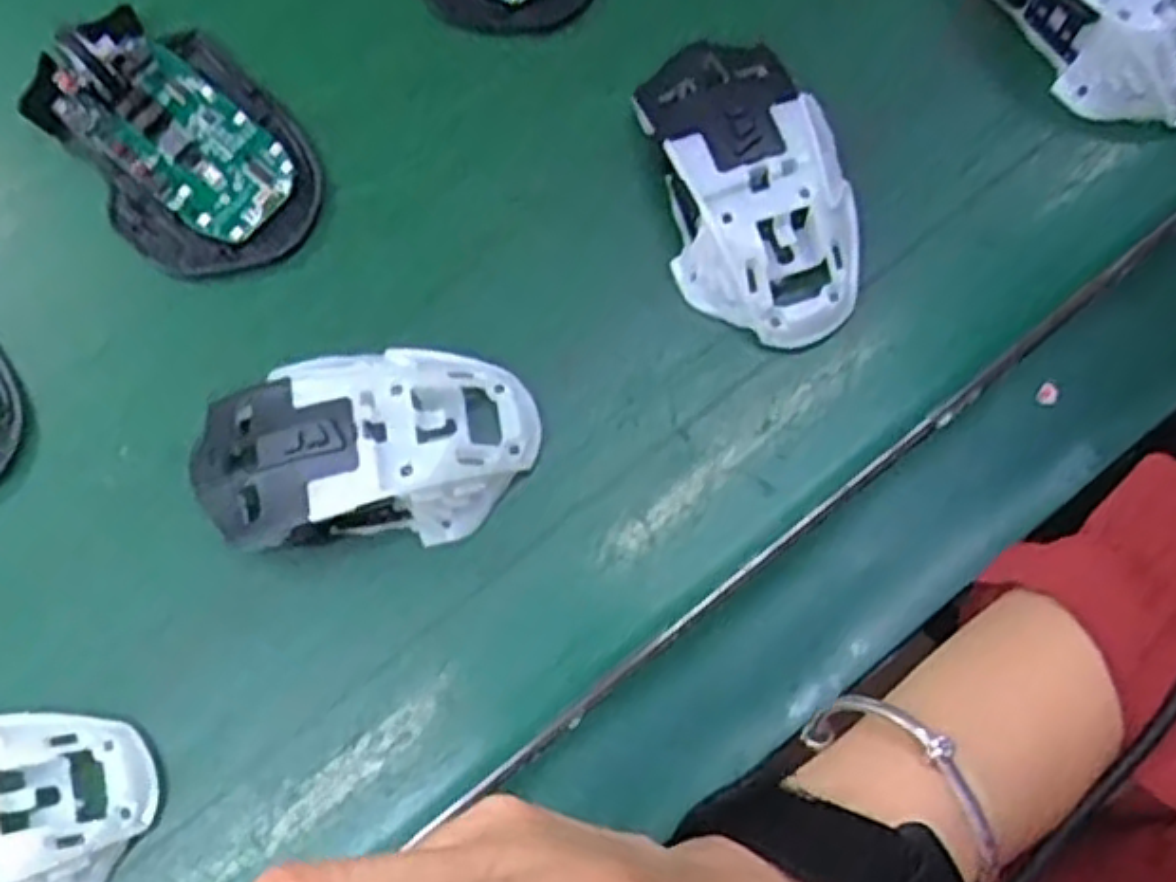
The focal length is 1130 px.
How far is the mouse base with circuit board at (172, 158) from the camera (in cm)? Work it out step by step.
Endpoints: (61, 30), (290, 257)
Actual span ≈ 11.9 cm
Apparent span = sqrt((290 - 61)^2 + (257 - 30)^2) = 322 px
Distance = focal length * actual span / apparent span = 1130 * 11.9 / 322 = 41.8 cm
